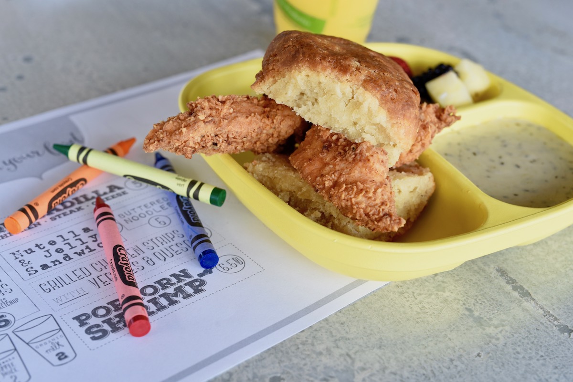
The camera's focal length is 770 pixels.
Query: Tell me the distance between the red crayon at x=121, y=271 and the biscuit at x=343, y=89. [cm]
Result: 12.8 cm
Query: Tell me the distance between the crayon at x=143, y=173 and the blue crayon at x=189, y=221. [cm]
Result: 3.5 cm
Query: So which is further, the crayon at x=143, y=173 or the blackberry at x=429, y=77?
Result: The blackberry
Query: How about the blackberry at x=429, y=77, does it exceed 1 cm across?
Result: Yes
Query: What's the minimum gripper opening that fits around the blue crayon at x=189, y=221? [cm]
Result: 0.8 cm
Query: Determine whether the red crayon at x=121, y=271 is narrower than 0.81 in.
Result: Yes
